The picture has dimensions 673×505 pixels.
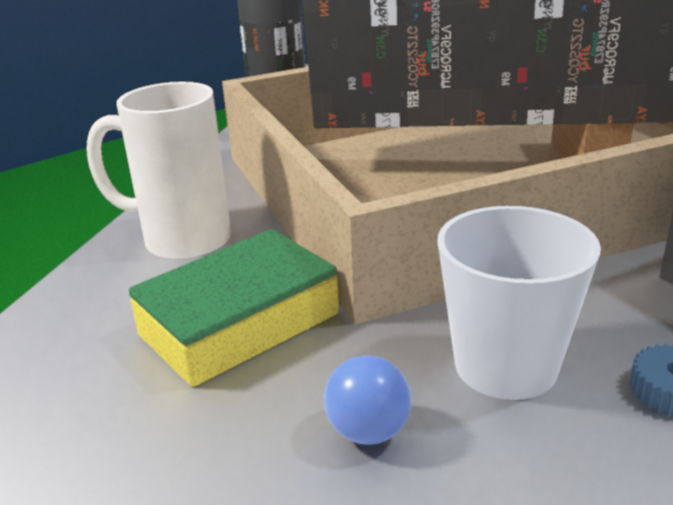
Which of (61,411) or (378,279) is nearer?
(61,411)

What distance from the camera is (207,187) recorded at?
0.52m

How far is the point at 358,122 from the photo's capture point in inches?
23.61

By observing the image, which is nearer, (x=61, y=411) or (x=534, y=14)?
(x=61, y=411)

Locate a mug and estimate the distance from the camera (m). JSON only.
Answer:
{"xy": [169, 167], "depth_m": 0.497}

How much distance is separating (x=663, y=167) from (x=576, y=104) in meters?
0.10

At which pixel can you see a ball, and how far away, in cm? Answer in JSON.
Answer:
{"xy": [368, 400], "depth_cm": 34.0}

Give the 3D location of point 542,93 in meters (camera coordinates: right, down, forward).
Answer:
(0.157, -0.121, 0.566)

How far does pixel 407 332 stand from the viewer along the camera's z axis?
0.44 m

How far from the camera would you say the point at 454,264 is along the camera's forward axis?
14.01 inches

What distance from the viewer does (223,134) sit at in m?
0.75

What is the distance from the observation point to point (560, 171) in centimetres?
45.8

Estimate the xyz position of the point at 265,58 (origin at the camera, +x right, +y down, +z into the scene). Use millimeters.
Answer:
(-67, -184, 689)

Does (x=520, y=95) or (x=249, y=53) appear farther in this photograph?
(x=249, y=53)

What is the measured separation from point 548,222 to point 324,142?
1.144 feet

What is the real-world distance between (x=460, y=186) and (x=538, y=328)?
0.383 feet

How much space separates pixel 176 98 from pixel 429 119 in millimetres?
200

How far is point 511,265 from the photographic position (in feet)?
1.36

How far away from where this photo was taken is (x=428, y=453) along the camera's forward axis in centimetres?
35.8

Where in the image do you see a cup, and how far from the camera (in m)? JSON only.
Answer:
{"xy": [514, 315], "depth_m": 0.351}
